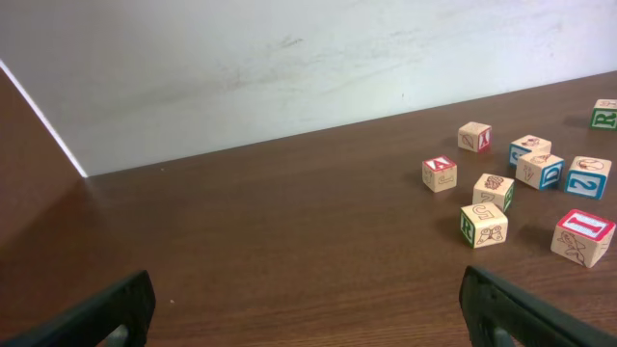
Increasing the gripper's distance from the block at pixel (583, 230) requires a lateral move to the left.
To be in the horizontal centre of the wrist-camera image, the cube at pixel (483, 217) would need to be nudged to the left.
